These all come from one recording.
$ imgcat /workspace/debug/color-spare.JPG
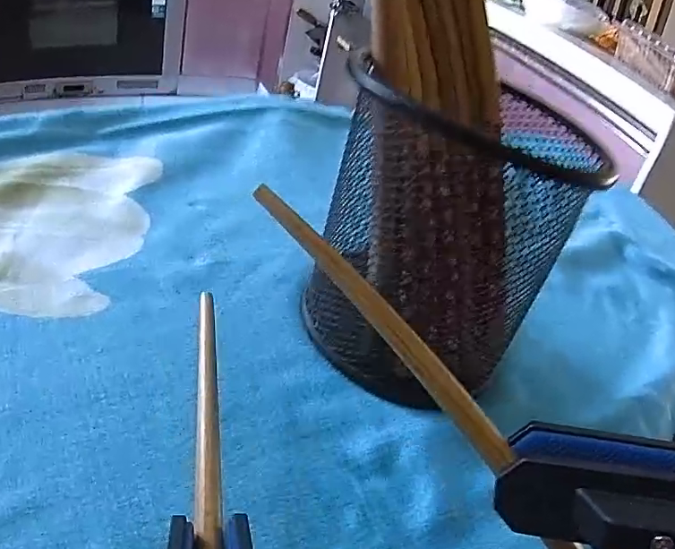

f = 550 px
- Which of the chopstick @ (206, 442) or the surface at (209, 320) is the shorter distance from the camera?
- The chopstick @ (206, 442)
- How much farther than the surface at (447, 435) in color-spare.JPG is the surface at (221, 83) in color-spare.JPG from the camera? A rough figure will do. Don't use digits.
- Eighty-five inches
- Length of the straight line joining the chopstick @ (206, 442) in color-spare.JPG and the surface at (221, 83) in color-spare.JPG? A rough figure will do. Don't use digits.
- Ninety-five inches
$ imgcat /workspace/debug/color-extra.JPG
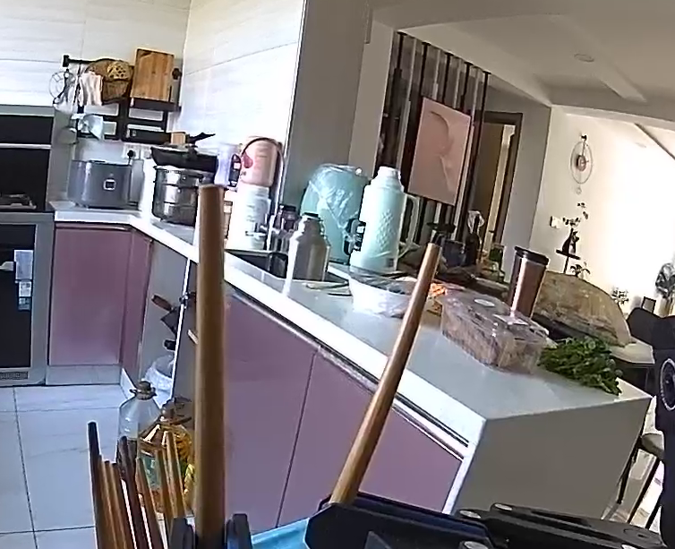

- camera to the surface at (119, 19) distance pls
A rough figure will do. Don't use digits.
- Ninety-nine inches
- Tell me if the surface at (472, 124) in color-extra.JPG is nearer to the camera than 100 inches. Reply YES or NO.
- NO
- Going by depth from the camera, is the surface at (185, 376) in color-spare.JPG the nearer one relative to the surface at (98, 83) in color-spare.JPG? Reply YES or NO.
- YES
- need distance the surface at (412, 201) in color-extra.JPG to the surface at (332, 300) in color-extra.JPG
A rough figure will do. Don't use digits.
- One hundred nine inches
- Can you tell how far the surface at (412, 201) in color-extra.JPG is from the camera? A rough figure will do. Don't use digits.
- One hundred fifty-one inches
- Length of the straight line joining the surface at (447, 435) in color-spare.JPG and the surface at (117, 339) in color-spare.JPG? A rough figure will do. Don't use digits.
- Five inches
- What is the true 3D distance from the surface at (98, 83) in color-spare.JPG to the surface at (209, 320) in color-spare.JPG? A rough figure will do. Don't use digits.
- Ninety-two inches
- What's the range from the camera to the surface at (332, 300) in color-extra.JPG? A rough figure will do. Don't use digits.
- Forty-seven inches
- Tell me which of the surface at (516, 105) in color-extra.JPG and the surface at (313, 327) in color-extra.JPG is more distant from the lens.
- The surface at (516, 105) in color-extra.JPG
